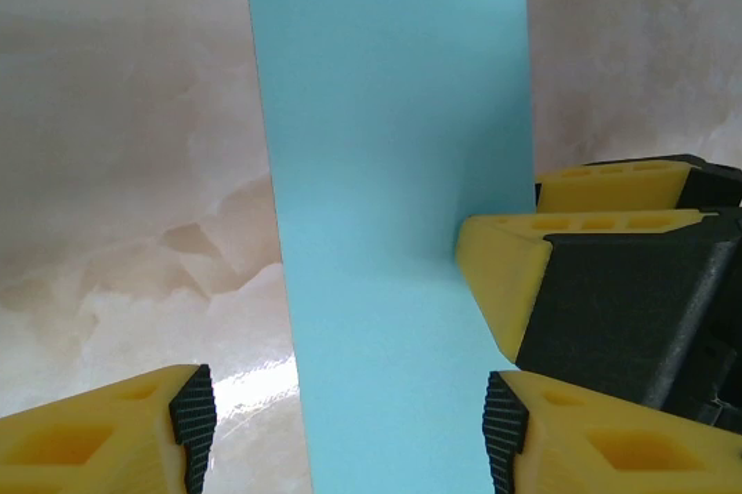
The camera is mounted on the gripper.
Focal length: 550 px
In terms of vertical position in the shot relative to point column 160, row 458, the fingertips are further up.
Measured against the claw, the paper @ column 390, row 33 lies right.
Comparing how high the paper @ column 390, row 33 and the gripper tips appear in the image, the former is higher.
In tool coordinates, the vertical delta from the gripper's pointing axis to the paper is 4.5 cm up.
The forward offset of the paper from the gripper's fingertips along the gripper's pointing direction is 9.5 cm.
